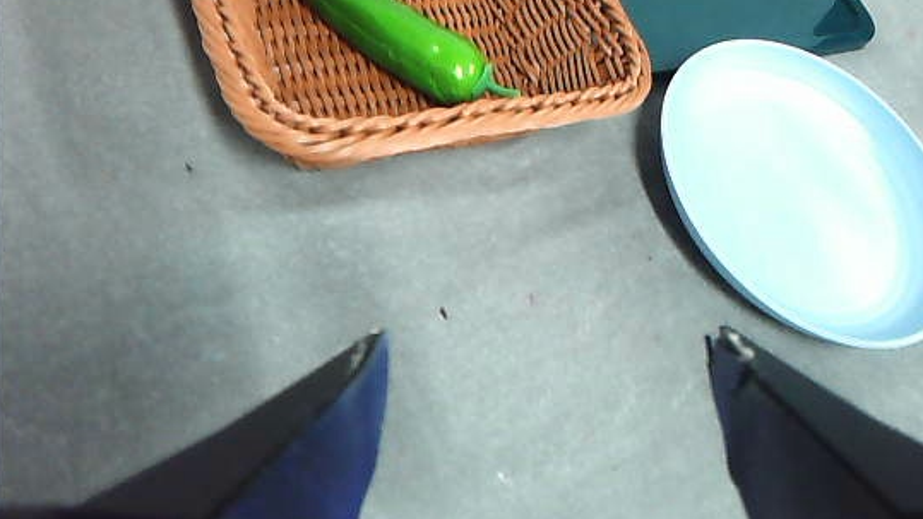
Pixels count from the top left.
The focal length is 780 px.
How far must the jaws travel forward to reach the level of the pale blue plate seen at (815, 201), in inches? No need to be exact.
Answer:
about 13 inches
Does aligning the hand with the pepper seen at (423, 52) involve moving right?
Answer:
no
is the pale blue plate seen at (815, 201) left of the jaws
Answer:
no
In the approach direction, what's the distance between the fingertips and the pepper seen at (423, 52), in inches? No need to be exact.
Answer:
about 10 inches
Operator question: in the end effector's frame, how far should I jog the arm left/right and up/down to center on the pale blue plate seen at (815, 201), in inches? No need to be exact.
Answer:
right: 6 inches, down: 4 inches
